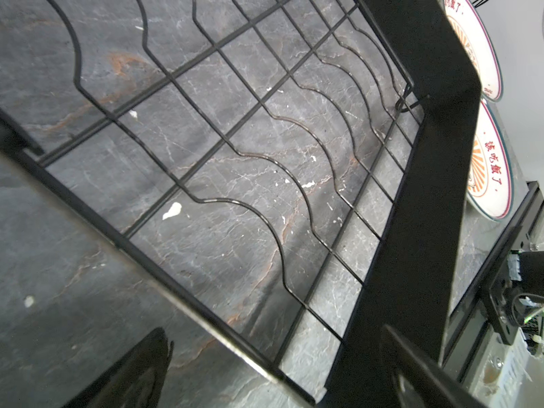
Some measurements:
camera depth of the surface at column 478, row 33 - 42.6cm
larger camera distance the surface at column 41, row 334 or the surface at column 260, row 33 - the surface at column 260, row 33
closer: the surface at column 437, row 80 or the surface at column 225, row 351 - the surface at column 225, row 351
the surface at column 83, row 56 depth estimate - 12.0cm
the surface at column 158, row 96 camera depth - 13.3cm
